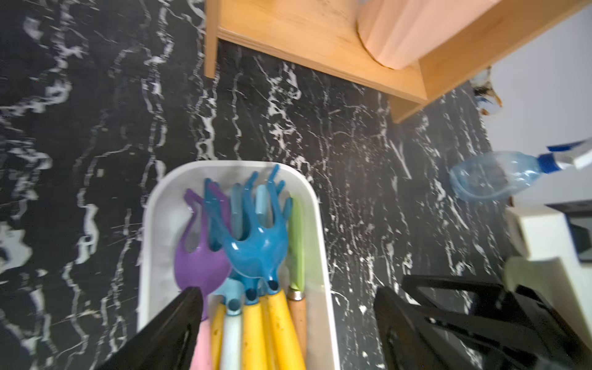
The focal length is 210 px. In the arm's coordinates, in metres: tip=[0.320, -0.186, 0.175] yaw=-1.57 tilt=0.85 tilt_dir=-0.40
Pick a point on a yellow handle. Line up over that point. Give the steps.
Yellow handle: pixel (286, 342)
Spot straight below the gripper: (243, 273)
Gap right in the picture ≈ 0.044 m
Gap up in the picture ≈ -0.057 m
Picture right, in the arm's axes = (cos(yaw), sin(yaw)) = (cos(-1.57), sin(-1.57)) = (0.001, -1.000)
Picture up, in the arm's axes = (-sin(yaw), cos(yaw)) = (1.000, 0.001)
Move = gap right × picture right + gap up × picture up = 0.044 × (0.001, -1.000) + (-0.057) × (1.000, 0.001) = (-0.057, -0.044) m
Goal = tip + move = (0.320, -0.186) + (-0.057, -0.044) = (0.263, -0.230) m
Length of the move = √((-0.057)² + (-0.044)²) = 0.072 m
Lined up to begin with (within 0.02 m)? 0.072 ≥ 0.02, so no
